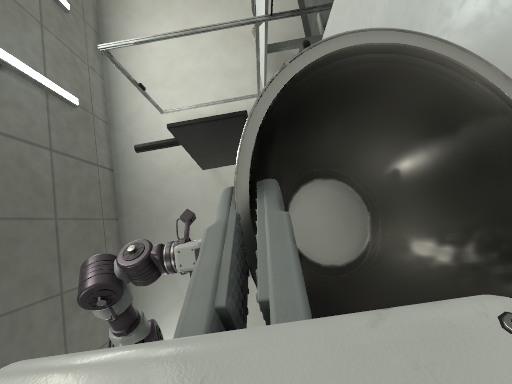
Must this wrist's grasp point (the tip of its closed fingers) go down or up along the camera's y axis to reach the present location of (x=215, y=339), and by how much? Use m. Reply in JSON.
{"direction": "down", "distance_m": 0.032}

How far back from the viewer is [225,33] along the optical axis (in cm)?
313.2

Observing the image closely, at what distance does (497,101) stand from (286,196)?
0.521 feet

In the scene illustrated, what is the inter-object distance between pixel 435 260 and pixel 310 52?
18.6cm

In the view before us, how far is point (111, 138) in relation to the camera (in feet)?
9.89

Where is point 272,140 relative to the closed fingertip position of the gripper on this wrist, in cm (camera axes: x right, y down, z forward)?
(1.3, -3.3, 2.8)

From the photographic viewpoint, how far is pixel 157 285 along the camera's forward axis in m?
2.80

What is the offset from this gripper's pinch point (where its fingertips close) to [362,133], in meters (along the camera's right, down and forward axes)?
(0.097, -0.048, 0.071)

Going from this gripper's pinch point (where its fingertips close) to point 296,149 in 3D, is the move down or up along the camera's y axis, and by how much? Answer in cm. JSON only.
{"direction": "up", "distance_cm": 3.3}

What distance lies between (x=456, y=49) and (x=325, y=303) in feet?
0.62

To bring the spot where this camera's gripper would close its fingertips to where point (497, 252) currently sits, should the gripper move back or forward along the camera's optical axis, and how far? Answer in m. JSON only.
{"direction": "forward", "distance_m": 0.020}

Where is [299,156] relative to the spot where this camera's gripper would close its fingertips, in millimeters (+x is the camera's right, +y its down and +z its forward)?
(41, -28, 74)

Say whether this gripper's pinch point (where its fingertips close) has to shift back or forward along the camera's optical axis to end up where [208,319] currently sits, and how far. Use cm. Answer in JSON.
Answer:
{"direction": "back", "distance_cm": 8.3}

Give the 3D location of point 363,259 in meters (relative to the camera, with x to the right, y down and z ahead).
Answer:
(0.102, 0.064, 0.230)

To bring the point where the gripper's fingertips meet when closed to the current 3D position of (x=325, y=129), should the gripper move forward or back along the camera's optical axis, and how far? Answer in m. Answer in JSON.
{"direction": "forward", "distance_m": 0.065}

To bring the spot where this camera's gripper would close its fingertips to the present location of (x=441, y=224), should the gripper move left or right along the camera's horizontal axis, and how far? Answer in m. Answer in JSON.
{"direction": "right", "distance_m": 0.156}

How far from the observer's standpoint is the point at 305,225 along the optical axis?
0.23 m

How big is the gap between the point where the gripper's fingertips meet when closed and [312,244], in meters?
0.12

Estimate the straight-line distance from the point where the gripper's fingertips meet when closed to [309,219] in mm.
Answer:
110

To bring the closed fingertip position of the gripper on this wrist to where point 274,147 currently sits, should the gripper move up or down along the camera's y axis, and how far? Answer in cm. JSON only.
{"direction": "up", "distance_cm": 3.0}
